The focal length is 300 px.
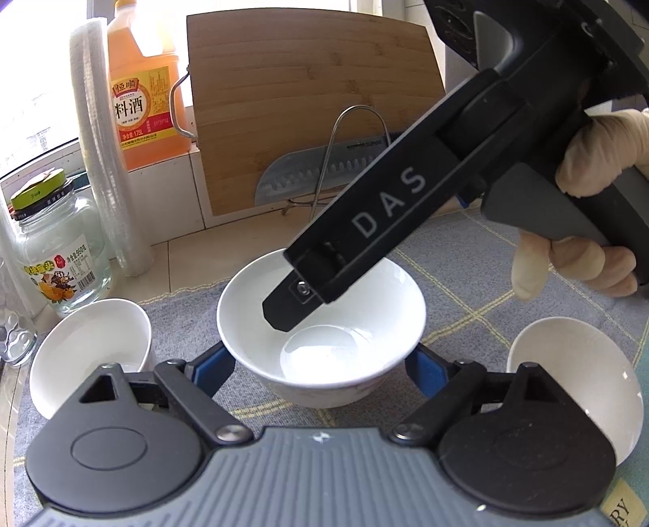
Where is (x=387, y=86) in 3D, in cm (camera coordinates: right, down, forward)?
(8.7, -24.4, 33.8)

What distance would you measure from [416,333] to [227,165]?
25.1 centimetres

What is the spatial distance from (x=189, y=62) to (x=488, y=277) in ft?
1.295

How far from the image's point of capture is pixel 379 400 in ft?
0.603

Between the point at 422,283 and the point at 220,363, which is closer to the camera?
the point at 220,363

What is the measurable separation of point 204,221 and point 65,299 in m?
0.214

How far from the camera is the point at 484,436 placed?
53 mm

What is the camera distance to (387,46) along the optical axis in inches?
12.87

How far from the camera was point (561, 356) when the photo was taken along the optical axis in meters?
0.153

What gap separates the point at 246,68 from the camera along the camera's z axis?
27.1 centimetres

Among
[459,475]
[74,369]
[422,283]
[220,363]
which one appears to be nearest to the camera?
[459,475]

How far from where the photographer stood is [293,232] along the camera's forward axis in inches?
14.43

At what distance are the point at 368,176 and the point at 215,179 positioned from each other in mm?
265

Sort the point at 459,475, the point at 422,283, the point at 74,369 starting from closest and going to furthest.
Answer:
1. the point at 459,475
2. the point at 74,369
3. the point at 422,283

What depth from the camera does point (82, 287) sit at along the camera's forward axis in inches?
9.80

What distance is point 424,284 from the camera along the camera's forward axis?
0.277 m

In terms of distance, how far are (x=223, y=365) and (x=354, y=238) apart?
0.091 m

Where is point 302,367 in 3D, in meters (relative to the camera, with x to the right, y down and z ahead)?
(-0.010, 0.053, 0.161)

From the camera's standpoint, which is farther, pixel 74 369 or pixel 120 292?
pixel 120 292

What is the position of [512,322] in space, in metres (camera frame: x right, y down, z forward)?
(0.170, 0.045, 0.228)

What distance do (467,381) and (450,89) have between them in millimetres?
551

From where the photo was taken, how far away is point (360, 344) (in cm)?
17.2
